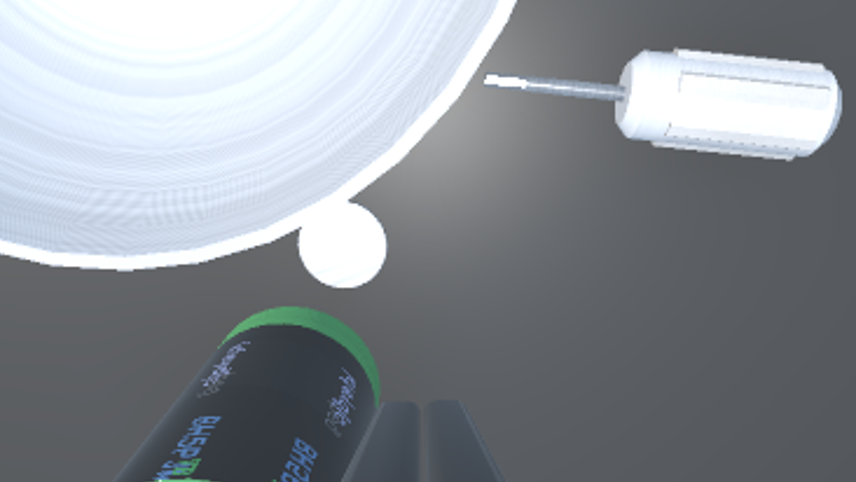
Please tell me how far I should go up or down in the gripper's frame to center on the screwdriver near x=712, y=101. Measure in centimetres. From the hand camera's perspective, the screwdriver near x=712, y=101 is offset from the gripper centerline by 3.8 cm up.
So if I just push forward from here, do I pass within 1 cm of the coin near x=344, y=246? no
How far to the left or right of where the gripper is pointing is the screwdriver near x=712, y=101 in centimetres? To be in line with the screwdriver near x=712, y=101, the fingertips should slide 6.8 cm right.
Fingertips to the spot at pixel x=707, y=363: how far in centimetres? The distance from the fingertips to the spot at pixel x=707, y=363 is 13.5 cm.
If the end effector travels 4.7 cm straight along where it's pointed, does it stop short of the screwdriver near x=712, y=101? yes
